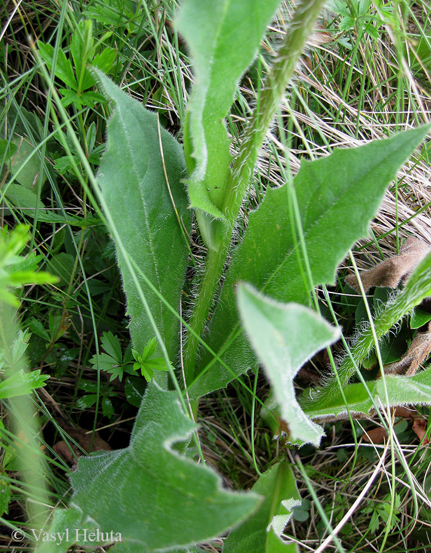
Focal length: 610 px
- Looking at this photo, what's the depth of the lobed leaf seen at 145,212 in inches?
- Approx. 10.7 inches
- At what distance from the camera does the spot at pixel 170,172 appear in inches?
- Approx. 10.9 inches
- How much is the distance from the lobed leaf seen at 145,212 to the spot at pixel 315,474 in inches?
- Approx. 6.8 inches
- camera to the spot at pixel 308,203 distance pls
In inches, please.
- Approx. 9.9 inches
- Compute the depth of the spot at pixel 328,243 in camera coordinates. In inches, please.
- Approx. 9.7 inches
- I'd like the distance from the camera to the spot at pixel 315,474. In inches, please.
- Approx. 13.1 inches
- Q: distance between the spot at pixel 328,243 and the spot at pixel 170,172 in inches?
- Approx. 3.2 inches
